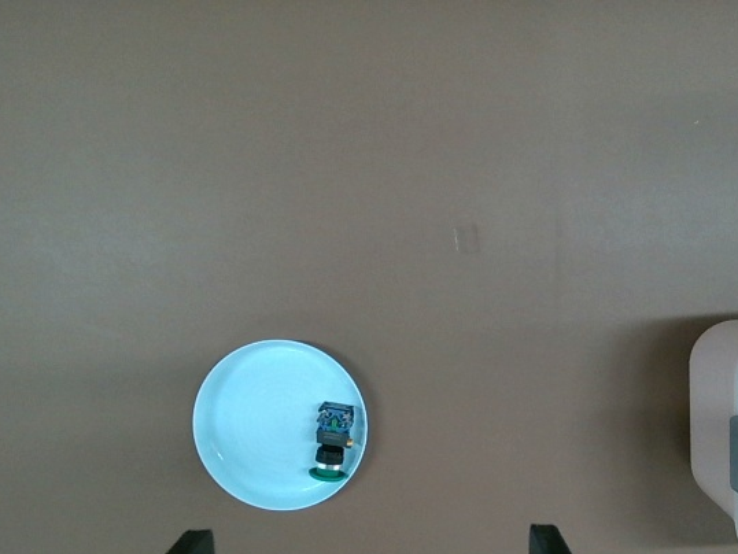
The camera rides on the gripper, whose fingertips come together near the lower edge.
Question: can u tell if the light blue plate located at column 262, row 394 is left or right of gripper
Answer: left

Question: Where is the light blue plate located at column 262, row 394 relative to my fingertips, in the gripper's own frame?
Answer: left 14.8 cm, down 3.7 cm, forward 40.5 cm

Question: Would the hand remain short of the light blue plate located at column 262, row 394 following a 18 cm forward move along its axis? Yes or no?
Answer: yes

